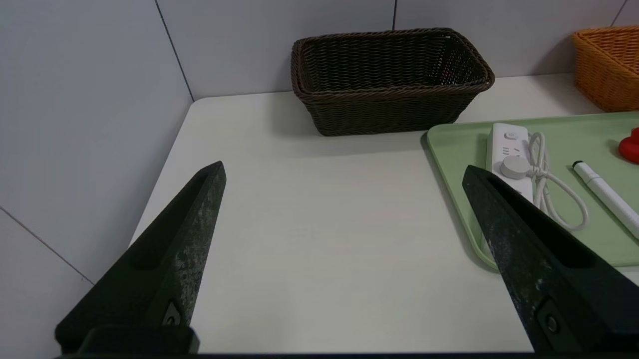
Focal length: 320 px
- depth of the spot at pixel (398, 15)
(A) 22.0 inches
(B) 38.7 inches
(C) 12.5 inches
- A
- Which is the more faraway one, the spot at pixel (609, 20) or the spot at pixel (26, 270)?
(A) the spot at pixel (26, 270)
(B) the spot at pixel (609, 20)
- B
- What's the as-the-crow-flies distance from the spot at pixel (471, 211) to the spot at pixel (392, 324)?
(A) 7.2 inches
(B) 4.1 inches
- A
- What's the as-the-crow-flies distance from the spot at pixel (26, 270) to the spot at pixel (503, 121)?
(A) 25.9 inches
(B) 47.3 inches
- A
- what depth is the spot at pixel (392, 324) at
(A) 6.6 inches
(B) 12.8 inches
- B
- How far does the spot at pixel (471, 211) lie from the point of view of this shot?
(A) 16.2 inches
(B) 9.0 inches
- A
